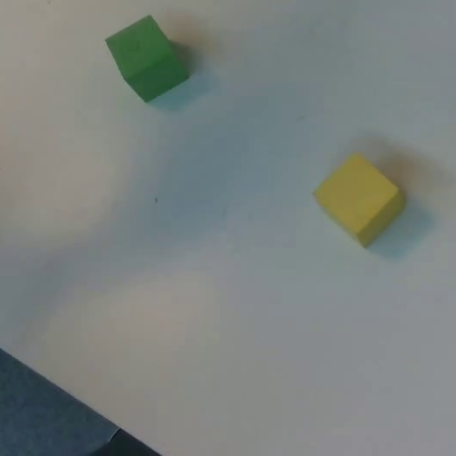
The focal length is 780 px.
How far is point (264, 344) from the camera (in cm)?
45.0
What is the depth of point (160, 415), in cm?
44.9
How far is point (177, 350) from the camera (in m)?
0.46
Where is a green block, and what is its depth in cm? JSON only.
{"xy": [146, 57], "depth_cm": 48.5}
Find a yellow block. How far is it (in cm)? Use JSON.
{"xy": [359, 195], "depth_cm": 43.0}
